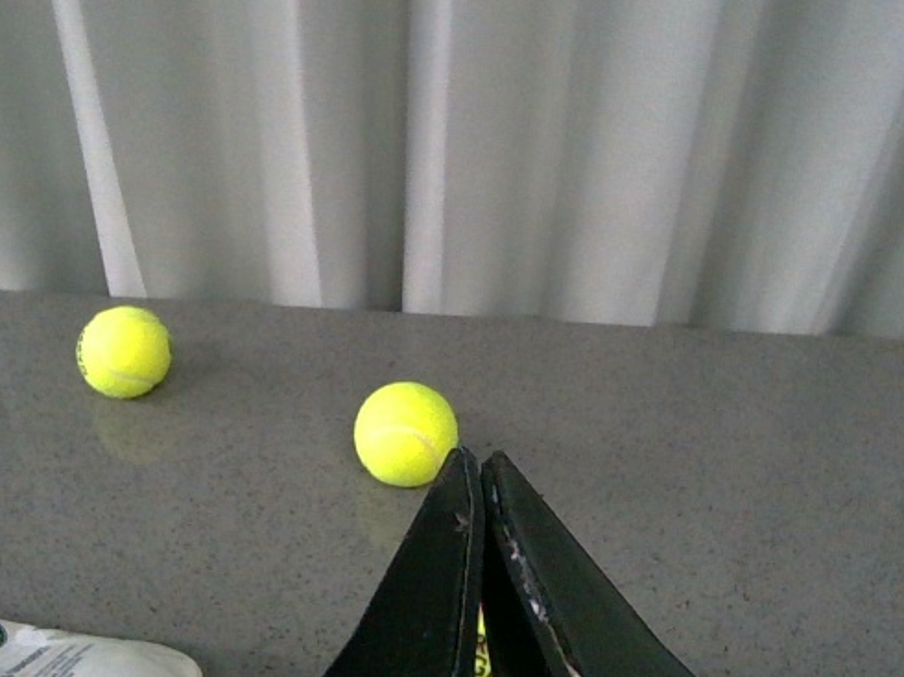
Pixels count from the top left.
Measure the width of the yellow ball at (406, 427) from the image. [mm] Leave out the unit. 65
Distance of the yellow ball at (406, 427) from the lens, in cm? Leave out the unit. 45.8
